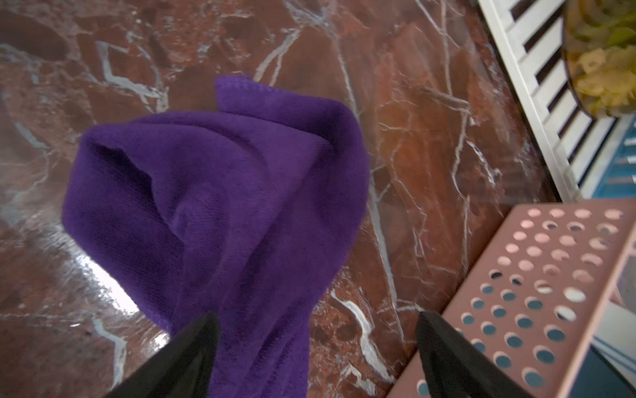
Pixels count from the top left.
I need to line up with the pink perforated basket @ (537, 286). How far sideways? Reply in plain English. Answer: 15.9 centimetres to the right, roughly.
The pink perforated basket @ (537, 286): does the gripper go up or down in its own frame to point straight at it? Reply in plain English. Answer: Move down.
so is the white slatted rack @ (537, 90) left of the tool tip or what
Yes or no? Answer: No.
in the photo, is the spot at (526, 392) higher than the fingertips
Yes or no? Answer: No.
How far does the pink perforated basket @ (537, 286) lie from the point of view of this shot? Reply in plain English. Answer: 16.0 centimetres, roughly.
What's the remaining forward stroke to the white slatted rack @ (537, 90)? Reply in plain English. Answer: 17.6 centimetres or so.
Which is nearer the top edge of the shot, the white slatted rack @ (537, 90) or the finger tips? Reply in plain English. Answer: The white slatted rack @ (537, 90) is nearer the top of the shot than the finger tips.
